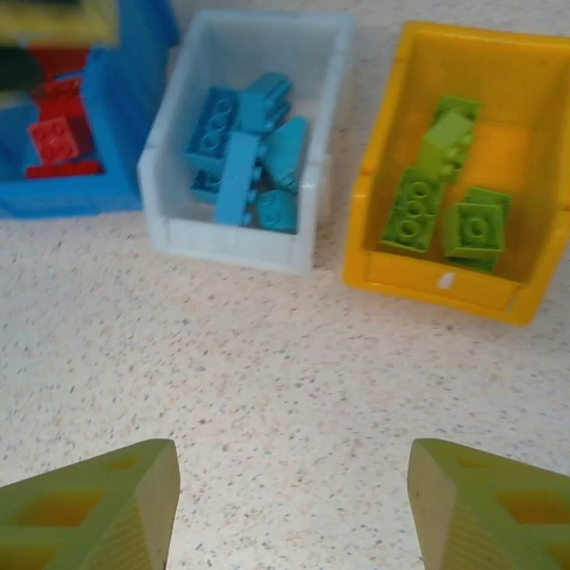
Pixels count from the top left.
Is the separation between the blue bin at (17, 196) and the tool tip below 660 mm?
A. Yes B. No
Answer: A.
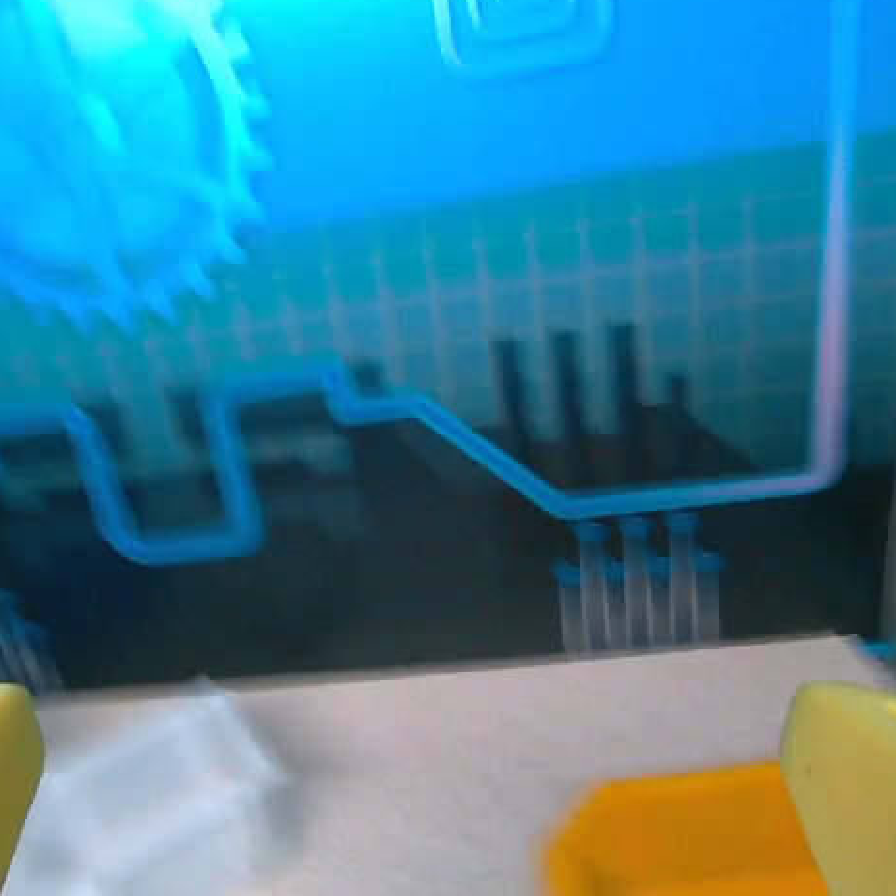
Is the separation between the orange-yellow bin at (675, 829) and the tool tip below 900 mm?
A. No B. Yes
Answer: B.
